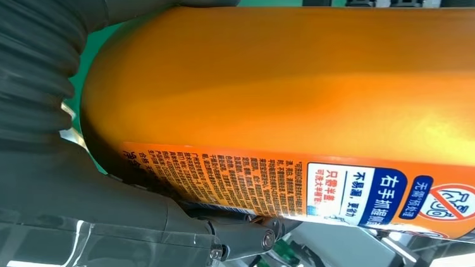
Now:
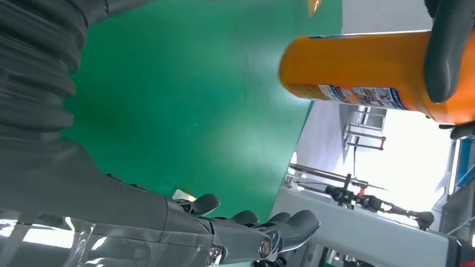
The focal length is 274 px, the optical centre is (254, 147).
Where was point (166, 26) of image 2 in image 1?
out of view
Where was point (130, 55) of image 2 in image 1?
out of view
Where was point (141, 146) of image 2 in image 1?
out of view
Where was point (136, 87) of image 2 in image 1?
out of view
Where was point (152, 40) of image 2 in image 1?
out of view
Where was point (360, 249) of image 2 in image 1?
[309, 236]
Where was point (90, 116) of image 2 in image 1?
out of view
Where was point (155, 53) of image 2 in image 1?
out of view
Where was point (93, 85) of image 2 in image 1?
out of view
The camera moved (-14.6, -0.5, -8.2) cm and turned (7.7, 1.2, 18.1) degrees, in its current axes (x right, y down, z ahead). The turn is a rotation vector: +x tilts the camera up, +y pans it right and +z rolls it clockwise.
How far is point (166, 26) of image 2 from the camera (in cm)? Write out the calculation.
In image 1: out of view, so can't triangulate
Estimated depth ~ 33.2 cm
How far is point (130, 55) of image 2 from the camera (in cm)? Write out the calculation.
In image 1: out of view, so can't triangulate
Estimated depth ~ 29.7 cm
